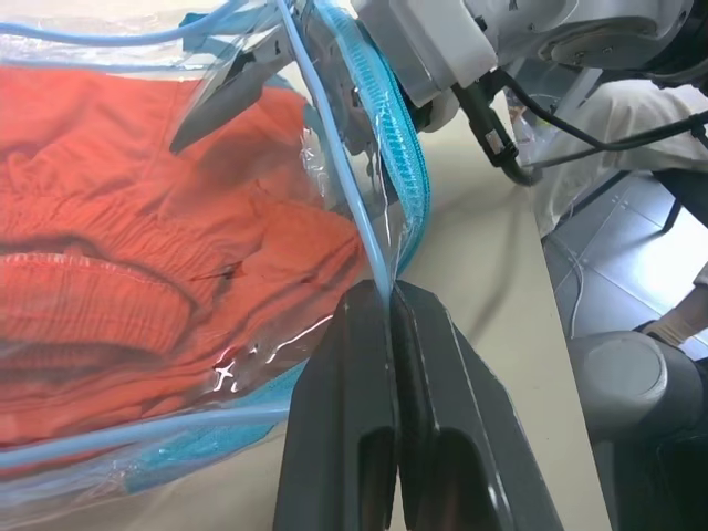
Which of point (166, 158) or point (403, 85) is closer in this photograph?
point (403, 85)

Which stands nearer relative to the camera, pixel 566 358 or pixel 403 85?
pixel 403 85

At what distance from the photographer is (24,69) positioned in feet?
0.796

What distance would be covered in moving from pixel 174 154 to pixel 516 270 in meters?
0.193

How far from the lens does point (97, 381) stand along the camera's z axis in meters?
0.156

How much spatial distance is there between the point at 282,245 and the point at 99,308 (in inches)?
3.13

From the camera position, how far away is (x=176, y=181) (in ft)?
0.709

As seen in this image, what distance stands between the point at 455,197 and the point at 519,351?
103 mm

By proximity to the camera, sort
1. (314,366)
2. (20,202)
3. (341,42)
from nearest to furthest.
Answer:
(314,366) < (341,42) < (20,202)

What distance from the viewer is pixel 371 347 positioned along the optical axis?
0.224ft

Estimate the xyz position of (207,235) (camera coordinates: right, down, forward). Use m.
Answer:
(-0.067, -0.015, 0.199)

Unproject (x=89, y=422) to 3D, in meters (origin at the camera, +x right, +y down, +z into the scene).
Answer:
(-0.091, 0.053, 0.148)

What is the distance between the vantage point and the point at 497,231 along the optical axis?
25.5 centimetres

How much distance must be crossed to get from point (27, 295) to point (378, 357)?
152 mm

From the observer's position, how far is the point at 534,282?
0.237 meters

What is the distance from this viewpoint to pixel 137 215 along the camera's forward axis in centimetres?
19.8

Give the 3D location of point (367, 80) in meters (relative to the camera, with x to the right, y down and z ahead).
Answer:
(0.004, -0.055, 0.128)

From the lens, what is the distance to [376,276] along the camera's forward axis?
92mm

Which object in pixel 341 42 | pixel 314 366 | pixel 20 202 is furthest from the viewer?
pixel 20 202

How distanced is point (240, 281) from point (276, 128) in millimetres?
102

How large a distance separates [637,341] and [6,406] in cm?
41.4

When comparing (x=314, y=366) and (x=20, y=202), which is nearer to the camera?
(x=314, y=366)

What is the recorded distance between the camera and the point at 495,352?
20.5cm
